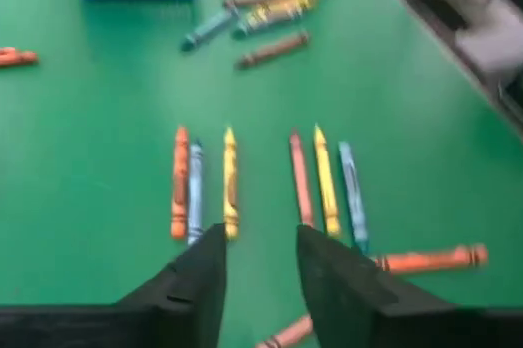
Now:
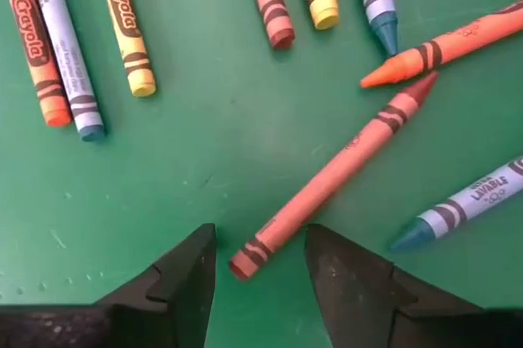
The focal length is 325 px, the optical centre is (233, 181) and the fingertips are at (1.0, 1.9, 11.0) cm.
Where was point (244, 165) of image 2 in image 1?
[274, 292]
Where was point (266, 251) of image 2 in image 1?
out of view
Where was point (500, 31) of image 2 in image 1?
[416, 265]
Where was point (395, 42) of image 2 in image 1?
[366, 252]
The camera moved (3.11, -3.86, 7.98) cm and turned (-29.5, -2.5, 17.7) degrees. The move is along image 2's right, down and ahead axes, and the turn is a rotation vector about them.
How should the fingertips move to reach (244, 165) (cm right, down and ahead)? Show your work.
Match in image 1: (274, 292)
Lens distortion: small
Corrected for the turn = (274, 292) rotated by (29.5, 2.5, -17.7) degrees = (293, 103)
Parallax in y = 103 - 165 = -62 px
Pixels from centre = 103 - 181 = -78 px
Depth = (focal length · move down - pixels from centre · move ahead) / parallax = (325 · (-3.86) - (-78) · 7.98) / (-62) = (-1254.5 - (-622.44)) / (-62) = -632.06 / (-62) = 10.2 cm
Right of the camera = (x - centre x) · depth / focal length = (244 - 233) · 10.2 / 325 = 0.3 cm
Down from the camera = (y - centre y) · depth / focal length = (165 - 181) · 10.2 / 325 = -0.5 cm
Offset = (right, down, depth) - fingertips = (0.3, -0.5, 10.2) - (1.0, 1.9, 11.0) = (-0.7, -2.4, -0.8) cm
Between the fingers? no
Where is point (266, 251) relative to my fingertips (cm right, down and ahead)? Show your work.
Match in image 1: out of view, so can't triangulate
Estimated depth ≈ 9.9 cm
Right of the camera = (x - centre x) · depth / focal length = (266 - 233) · 9.9 / 325 = 1.0 cm
Down from the camera = (y - centre y) · depth / focal length = (251 - 181) · 9.9 / 325 = 2.1 cm
Offset = (right, down, depth) - fingertips = (1.0, 2.1, 9.9) - (1.0, 1.9, 11.0) = (0.0, 0.2, -1.1) cm
Between the fingers? yes
